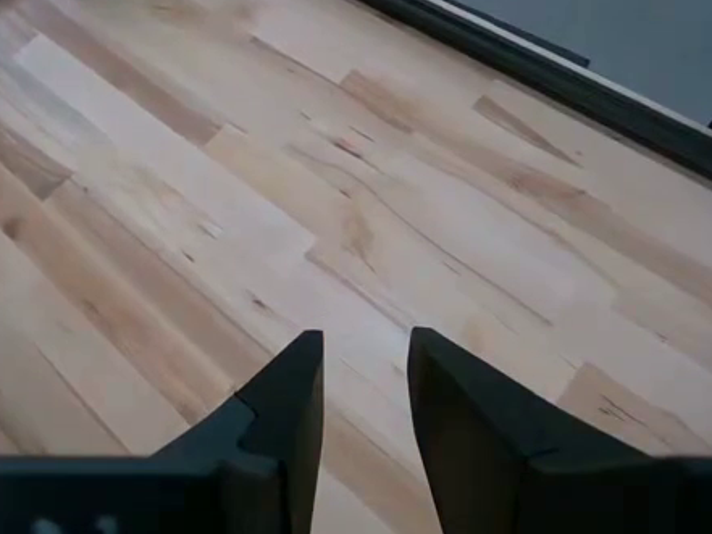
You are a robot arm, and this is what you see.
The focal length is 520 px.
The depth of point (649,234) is 0.416 metres.
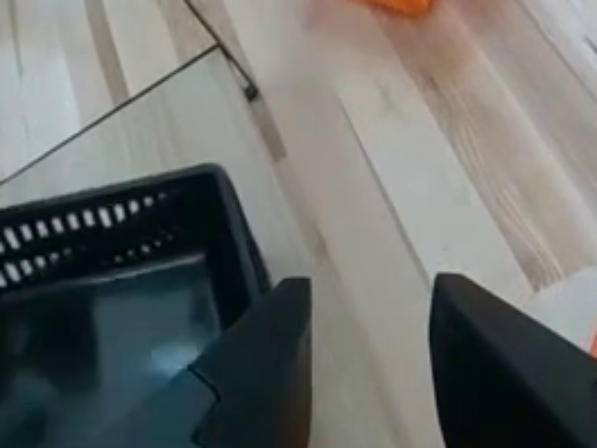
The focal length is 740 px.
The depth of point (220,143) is 0.426 metres.
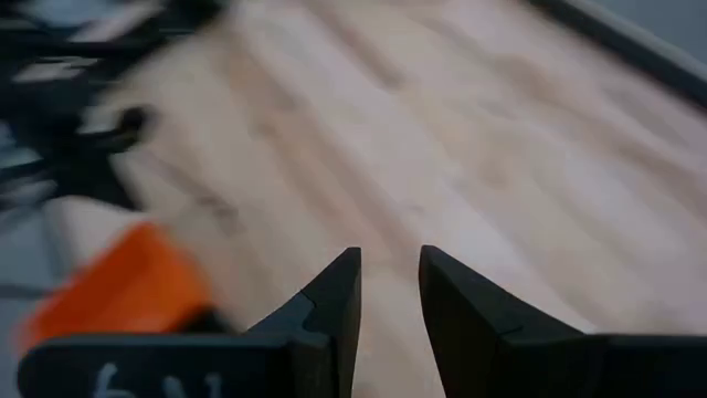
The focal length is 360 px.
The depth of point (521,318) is 0.064 metres.
